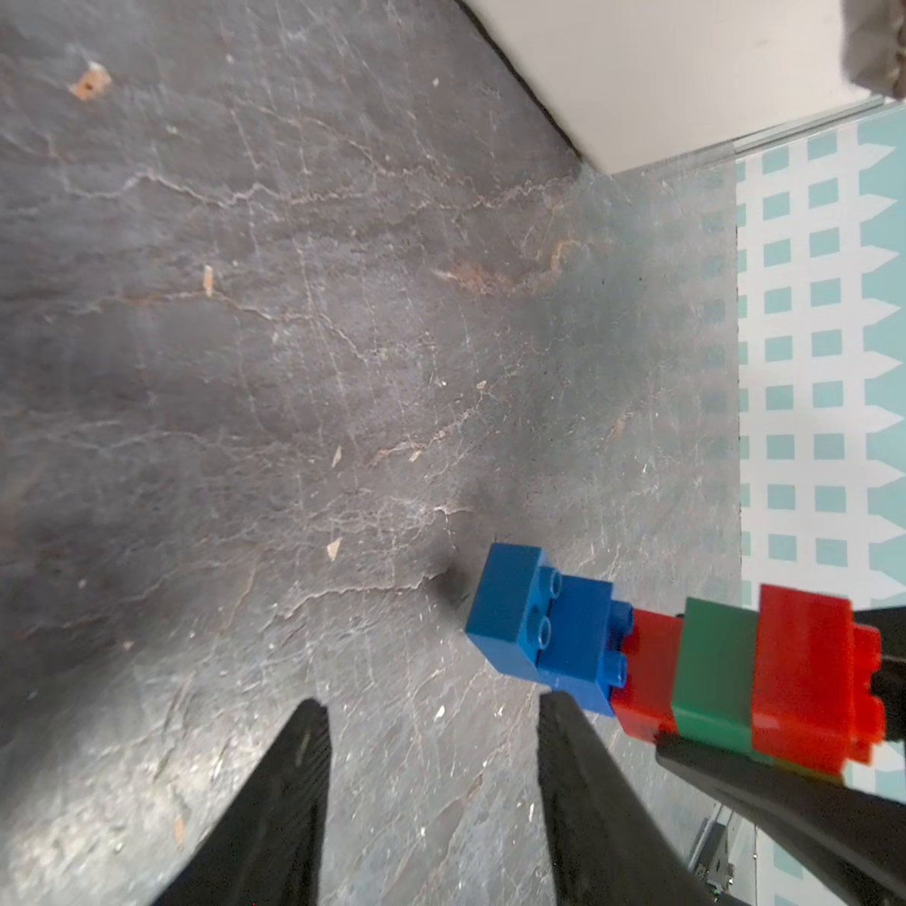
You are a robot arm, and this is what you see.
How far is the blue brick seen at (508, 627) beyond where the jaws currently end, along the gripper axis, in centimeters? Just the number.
5.7

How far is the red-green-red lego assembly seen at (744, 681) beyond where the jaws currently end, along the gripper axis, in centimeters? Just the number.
3.6

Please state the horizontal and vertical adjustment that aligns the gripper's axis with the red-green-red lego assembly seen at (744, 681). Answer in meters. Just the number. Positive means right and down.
0.088, 0.033

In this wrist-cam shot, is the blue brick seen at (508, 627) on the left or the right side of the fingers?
right

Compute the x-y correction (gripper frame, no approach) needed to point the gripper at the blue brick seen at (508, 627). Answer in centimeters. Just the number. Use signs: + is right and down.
2.5, 3.5

